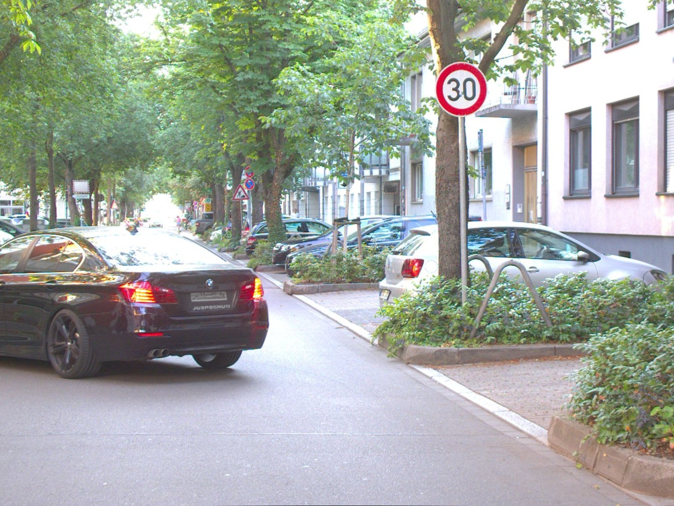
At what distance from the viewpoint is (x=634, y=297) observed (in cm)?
1598

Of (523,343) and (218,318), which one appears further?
(523,343)

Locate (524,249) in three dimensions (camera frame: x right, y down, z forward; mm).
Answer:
(2432, -40, 18693)

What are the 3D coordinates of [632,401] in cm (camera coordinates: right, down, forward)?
(179, 89, 874)

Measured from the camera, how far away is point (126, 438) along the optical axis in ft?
32.2

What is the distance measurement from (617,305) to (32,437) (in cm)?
799

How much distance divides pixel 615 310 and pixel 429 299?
2.08 meters

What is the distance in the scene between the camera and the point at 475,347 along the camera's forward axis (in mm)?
15288

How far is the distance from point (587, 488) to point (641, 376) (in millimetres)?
772

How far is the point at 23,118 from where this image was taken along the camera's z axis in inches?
1740

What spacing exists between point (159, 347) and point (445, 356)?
348 cm

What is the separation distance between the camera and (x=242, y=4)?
39.4 meters

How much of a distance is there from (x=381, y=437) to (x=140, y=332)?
3.54 meters

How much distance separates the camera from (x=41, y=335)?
14.4m

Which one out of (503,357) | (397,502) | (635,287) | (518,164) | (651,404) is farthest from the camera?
(518,164)

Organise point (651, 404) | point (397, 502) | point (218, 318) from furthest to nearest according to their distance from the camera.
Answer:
1. point (218, 318)
2. point (651, 404)
3. point (397, 502)

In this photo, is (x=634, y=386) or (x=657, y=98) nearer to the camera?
(x=634, y=386)

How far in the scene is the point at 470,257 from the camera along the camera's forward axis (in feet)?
54.3

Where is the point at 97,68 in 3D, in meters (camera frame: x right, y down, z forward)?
(-7.05, -5.40, 42.58)

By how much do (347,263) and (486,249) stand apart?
10.9 m

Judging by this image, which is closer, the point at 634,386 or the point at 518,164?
the point at 634,386

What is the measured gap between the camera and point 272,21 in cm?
4051

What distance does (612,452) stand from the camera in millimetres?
8618
